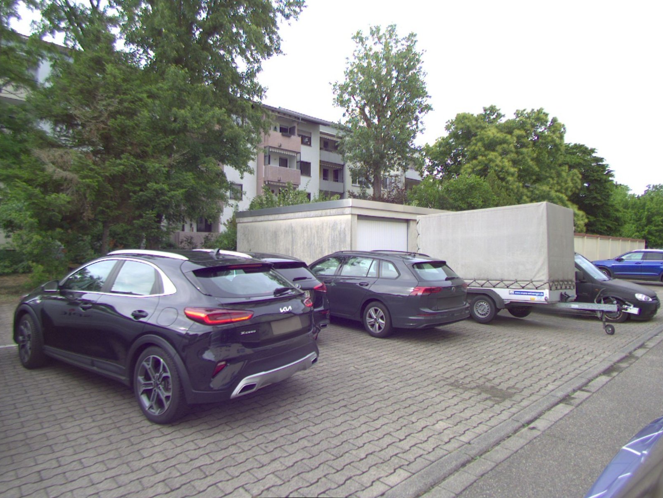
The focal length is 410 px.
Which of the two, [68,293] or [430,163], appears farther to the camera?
[430,163]

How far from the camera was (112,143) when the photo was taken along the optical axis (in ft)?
38.8

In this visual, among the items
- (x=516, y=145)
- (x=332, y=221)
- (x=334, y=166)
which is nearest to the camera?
(x=332, y=221)

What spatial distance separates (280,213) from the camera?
13062 millimetres

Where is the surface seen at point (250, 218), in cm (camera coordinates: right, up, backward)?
(-286, 102, -1432)

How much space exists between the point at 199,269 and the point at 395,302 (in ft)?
13.5

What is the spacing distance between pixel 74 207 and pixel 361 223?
8.03m

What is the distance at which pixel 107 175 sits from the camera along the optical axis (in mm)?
11108

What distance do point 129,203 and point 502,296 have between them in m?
10.5

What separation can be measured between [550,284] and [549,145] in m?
30.4

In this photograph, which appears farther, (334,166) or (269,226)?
(334,166)

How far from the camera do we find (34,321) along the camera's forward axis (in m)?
4.80

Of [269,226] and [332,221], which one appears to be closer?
[332,221]

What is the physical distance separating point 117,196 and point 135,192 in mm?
582

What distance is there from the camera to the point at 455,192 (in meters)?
26.7

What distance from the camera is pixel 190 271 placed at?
12.2 feet

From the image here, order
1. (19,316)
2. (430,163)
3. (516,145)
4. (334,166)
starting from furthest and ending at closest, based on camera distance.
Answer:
1. (334,166)
2. (430,163)
3. (516,145)
4. (19,316)

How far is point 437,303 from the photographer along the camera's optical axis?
22.9 ft

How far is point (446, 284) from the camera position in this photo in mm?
7096

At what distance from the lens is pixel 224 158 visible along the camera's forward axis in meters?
18.3

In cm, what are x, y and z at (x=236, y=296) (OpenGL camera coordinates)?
(-94, -45, -402)

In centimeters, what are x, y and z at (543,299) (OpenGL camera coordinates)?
(418, -95, -844)

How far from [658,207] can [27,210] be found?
75969 mm
